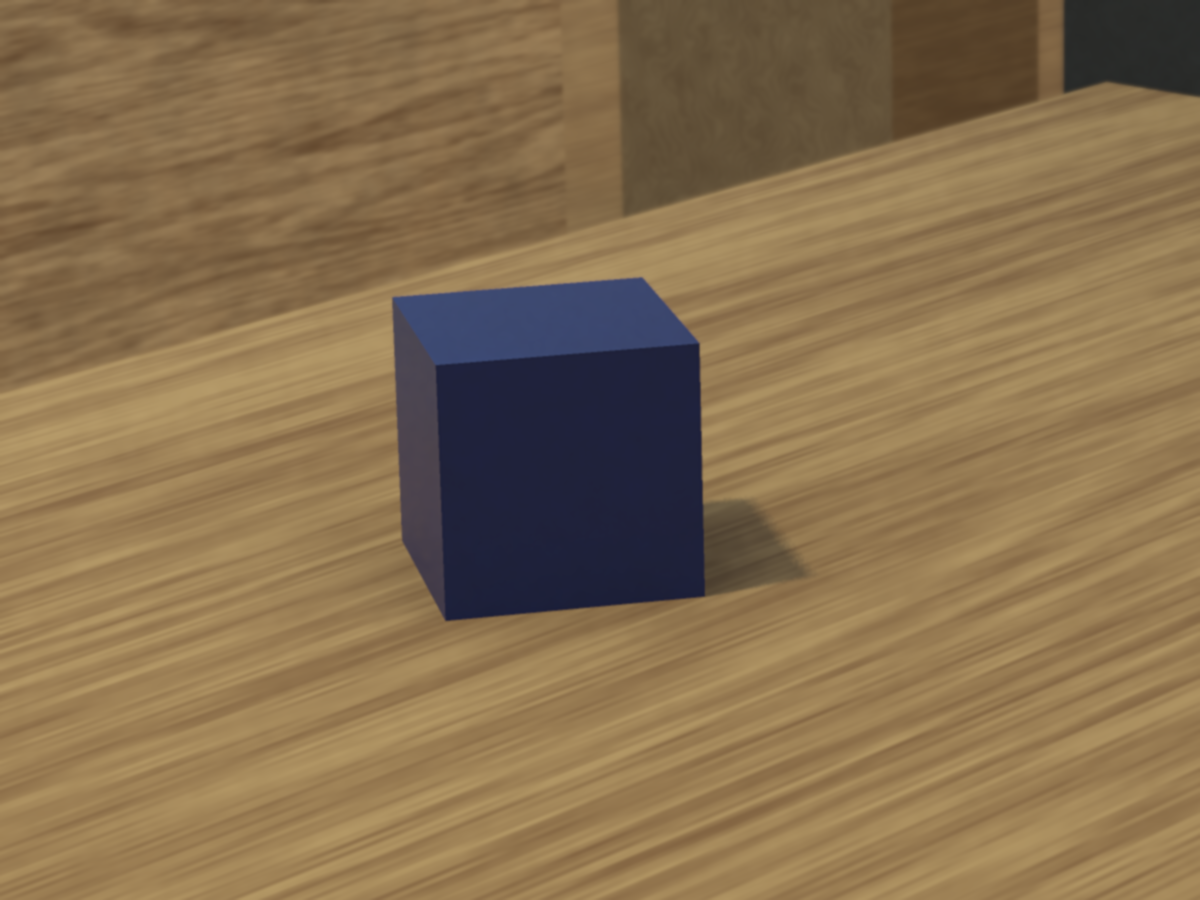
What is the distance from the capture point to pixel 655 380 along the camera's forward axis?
2.065 feet

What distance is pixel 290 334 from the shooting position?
782mm

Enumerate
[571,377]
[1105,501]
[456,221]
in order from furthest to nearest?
[456,221] → [1105,501] → [571,377]

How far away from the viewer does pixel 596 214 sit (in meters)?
3.530

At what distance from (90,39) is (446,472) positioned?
3.721 ft

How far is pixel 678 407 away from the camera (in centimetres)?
63.1

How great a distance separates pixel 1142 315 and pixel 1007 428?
0.072 metres

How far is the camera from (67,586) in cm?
65.3

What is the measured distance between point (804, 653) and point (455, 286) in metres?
0.209

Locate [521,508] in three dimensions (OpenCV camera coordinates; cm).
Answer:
(-1.1, 0.8, 63.1)

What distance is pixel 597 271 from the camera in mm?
817

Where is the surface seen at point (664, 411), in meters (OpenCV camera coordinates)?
(0.009, -0.005, 0.631)

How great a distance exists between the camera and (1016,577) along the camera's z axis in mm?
645

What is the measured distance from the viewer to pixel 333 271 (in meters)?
1.854

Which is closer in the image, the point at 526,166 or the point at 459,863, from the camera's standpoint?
the point at 459,863

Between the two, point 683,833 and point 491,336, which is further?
point 491,336

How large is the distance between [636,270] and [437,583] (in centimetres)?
19.0
